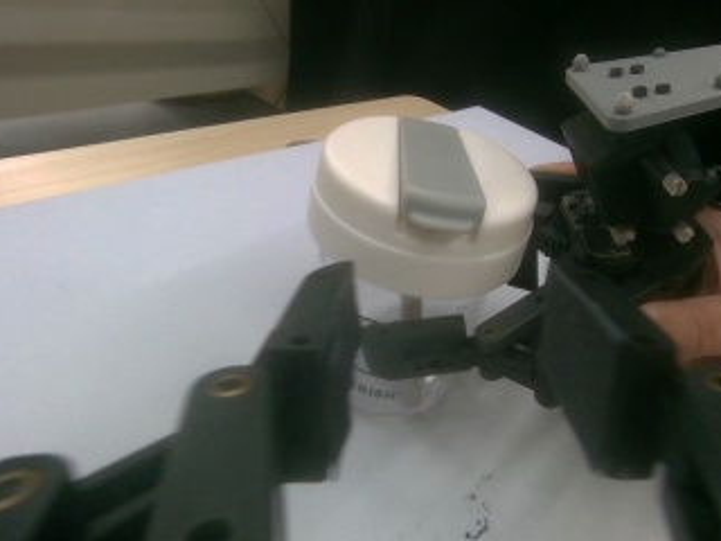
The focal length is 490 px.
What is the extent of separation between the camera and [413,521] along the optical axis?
18.9 cm

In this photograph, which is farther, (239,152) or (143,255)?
(239,152)

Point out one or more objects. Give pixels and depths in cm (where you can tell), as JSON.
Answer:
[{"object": "broad cream lid", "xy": [422, 208], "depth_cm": 14.2}, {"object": "small clear jar", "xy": [411, 395]}]

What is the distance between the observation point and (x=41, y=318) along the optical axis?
245 millimetres

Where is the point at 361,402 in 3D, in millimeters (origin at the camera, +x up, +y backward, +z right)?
(-58, -215, 1)

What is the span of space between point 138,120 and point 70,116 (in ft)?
0.733

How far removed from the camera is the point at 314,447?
0.078 m

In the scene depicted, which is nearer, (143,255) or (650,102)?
(650,102)

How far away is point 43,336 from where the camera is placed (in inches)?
9.35

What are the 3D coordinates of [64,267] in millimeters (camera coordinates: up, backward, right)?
(2, -275, -157)

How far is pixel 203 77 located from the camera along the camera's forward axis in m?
1.626

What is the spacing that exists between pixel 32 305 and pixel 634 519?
0.295 metres

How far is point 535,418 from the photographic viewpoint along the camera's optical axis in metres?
0.236

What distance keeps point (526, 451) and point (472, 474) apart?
0.102 ft

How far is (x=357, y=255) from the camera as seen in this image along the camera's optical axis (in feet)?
0.517

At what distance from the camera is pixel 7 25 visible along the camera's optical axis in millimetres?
1194
